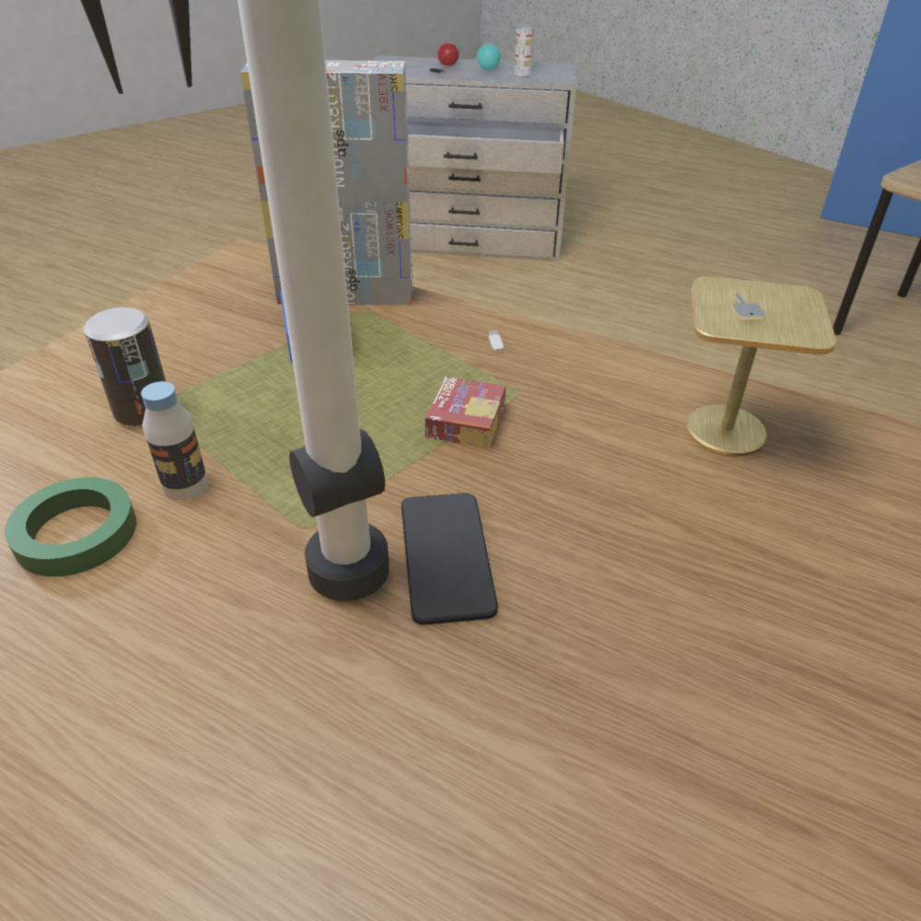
- what is distance of the key @ <747, 309> to the camera
I need it in mm. Roughly is fine. Leave out the unit.
= 786
- How far does the box @ <465, 412> sit from the key @ <747, 309>? I need it in mm. Roughly is fine. Leave out the unit.
= 312
- What's the distance to the box @ <465, 412> from the camera position? I need it in mm. Roughly is fine. Leave out the unit.
= 871
- How big is the depth gap between pixel <380, 303> and pixel <427, 524>? I need it in mm. Roughly is fine. Leave out the unit.
= 348
- Quick check: how far is pixel <427, 524> from the bottle @ <172, 443>? I need it in mm. Roughly is fine. Leave out the unit.
= 259
